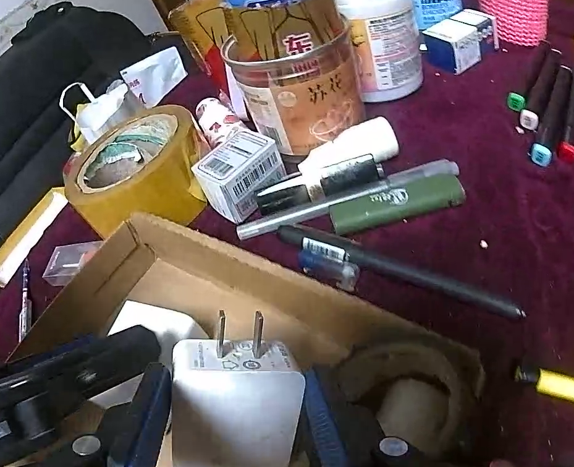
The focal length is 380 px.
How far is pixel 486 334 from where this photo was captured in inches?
6.16

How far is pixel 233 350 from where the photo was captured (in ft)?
0.41

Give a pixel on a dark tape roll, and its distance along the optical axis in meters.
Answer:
(408, 380), 0.127 meters

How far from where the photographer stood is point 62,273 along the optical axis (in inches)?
9.56

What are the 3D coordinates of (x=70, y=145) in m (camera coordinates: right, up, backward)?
(-0.619, 0.273, -0.960)

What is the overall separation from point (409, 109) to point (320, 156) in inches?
3.94

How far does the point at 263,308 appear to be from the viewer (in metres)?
0.19

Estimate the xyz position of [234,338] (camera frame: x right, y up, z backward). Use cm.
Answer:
(-2.6, -5.3, -18.4)

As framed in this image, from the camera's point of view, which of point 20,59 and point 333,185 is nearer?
point 333,185

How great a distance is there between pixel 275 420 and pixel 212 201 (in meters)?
0.16

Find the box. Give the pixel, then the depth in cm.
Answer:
(241, 256), 17.3 cm

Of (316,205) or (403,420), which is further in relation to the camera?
(316,205)

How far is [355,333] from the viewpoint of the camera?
0.510 feet

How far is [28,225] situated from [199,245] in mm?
919

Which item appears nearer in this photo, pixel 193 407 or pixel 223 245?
pixel 193 407

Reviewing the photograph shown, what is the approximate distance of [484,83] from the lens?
0.27m

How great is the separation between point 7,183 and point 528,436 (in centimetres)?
115.7

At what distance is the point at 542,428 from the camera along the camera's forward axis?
0.397 ft

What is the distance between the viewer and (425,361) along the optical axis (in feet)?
0.41
